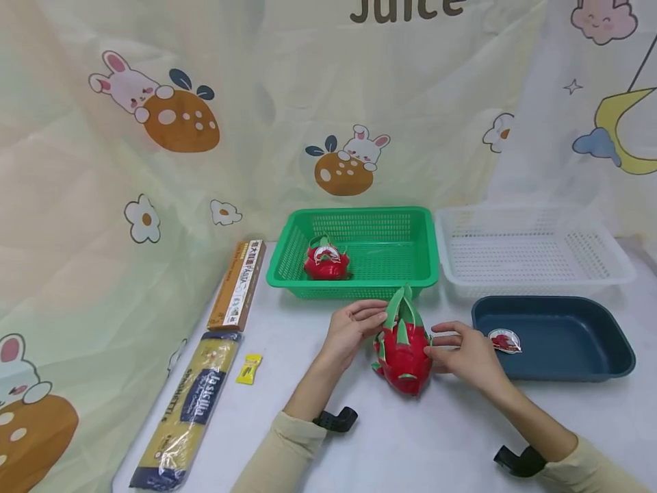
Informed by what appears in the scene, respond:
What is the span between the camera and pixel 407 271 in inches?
29.92

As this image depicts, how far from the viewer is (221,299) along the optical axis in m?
0.741

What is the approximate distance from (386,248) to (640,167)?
53.7 cm

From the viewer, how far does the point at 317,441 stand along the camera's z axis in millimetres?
467

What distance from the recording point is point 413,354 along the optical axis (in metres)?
0.506

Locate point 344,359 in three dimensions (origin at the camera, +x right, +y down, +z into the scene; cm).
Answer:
(2.7, 20.3, 51.8)

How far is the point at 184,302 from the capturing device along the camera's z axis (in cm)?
66.6

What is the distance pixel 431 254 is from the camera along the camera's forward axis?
64.0 centimetres

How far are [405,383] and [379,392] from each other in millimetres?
76

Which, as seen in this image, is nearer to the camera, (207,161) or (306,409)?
(306,409)

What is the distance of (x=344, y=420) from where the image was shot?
19.51 inches

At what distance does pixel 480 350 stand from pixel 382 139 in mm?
444

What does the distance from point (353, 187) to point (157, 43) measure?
1.398 feet

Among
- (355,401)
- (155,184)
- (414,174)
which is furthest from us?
(414,174)

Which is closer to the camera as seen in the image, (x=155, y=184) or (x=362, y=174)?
(x=155, y=184)

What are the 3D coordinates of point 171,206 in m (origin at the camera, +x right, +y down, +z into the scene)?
(-0.295, -0.086, 0.653)

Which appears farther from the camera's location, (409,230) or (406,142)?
(409,230)

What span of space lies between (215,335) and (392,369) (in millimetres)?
363

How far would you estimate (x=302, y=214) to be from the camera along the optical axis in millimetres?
819

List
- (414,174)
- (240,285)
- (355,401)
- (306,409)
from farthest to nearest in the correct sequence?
(240,285), (414,174), (355,401), (306,409)

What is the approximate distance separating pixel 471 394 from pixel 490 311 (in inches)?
7.04

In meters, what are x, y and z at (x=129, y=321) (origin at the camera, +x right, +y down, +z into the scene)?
(-0.303, 0.128, 0.537)

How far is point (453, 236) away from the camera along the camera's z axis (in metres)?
0.791
